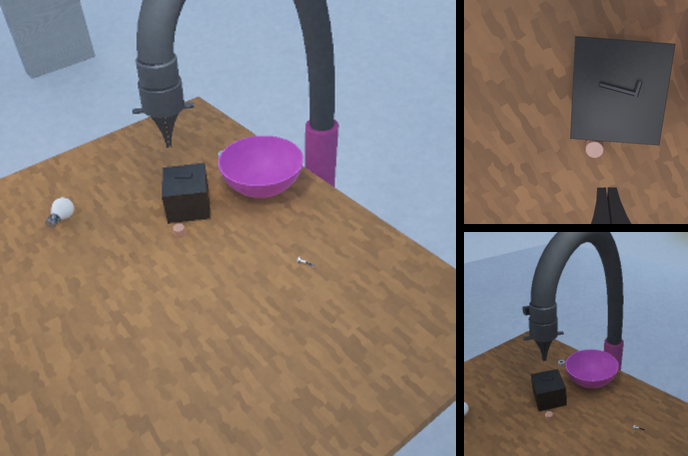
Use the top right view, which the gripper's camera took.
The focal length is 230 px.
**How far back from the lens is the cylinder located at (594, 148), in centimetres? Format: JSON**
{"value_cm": 31.8}

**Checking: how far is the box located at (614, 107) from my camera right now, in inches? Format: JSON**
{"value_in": 9.4}

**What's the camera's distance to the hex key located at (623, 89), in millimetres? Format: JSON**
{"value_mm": 228}

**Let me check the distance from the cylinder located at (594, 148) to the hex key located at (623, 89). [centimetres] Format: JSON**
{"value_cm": 11.9}

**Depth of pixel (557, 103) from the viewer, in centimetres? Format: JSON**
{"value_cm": 32.9}

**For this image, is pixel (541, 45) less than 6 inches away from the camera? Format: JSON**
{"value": false}

